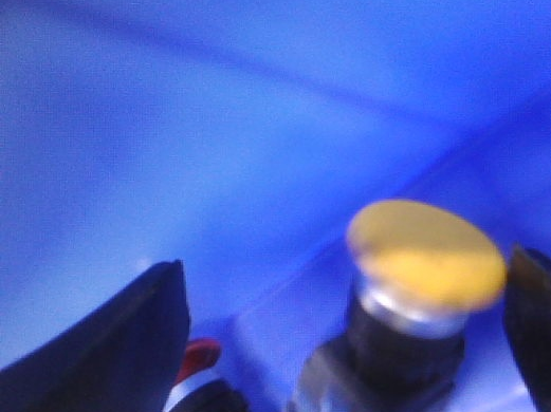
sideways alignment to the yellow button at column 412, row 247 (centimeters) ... right: 1.6
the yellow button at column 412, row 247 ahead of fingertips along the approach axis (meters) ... 0.014
